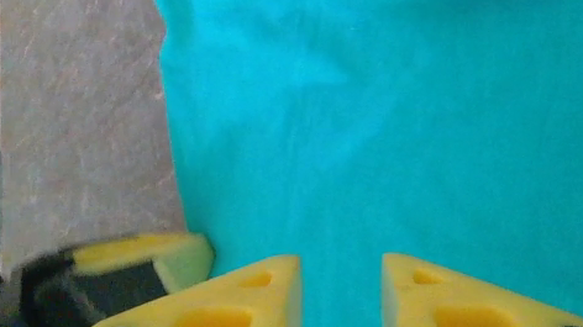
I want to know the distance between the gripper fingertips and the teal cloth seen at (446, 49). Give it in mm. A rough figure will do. It measures 92 mm.
